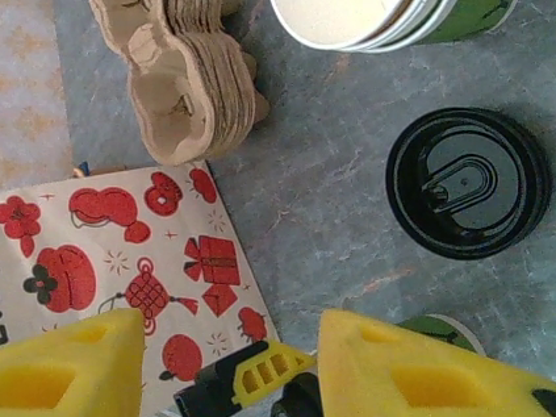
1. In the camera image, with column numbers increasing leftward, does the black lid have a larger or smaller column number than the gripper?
Smaller
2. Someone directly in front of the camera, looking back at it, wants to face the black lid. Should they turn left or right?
Left
